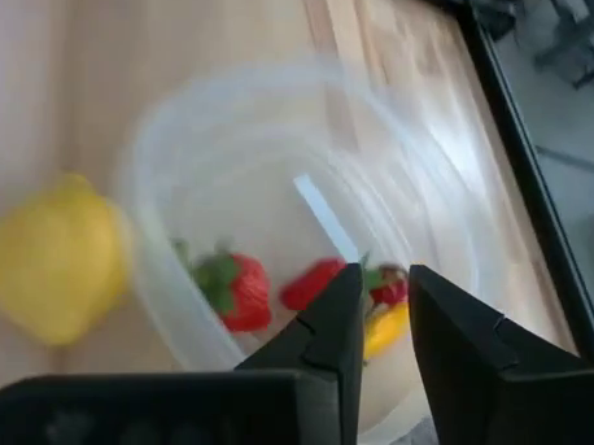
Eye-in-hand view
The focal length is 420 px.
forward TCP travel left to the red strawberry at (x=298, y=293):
2.8 inches
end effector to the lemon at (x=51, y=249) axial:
0.8 inches
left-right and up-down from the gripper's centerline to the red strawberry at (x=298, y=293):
left by 1.4 inches and down by 1.9 inches
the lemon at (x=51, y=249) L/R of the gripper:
left
